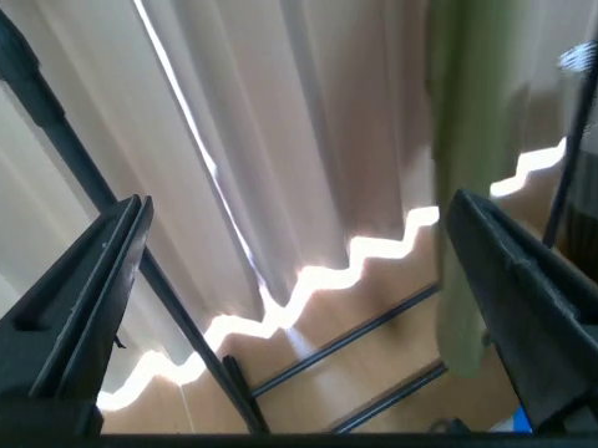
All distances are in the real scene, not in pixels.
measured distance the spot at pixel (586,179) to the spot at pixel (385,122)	41.0 cm.
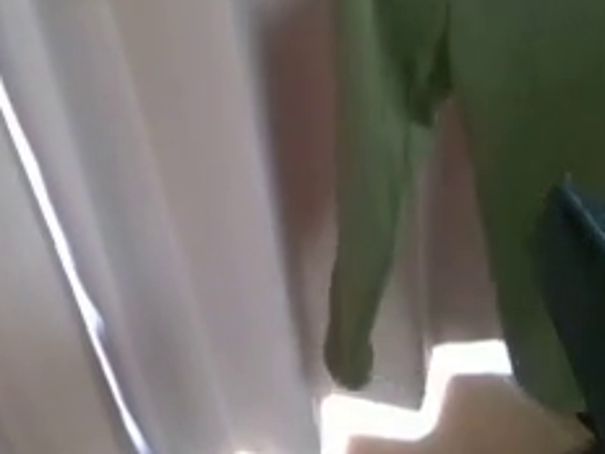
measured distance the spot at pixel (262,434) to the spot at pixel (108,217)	39.0 cm.
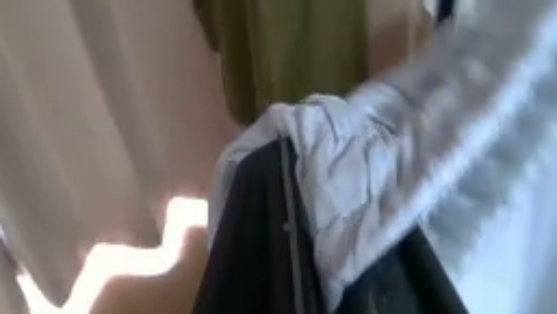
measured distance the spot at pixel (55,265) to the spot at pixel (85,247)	4.9 cm.
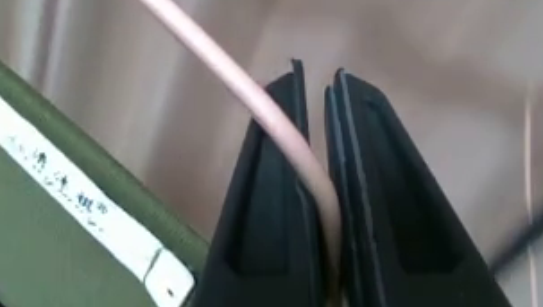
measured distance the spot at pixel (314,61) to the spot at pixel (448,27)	15.0 cm.
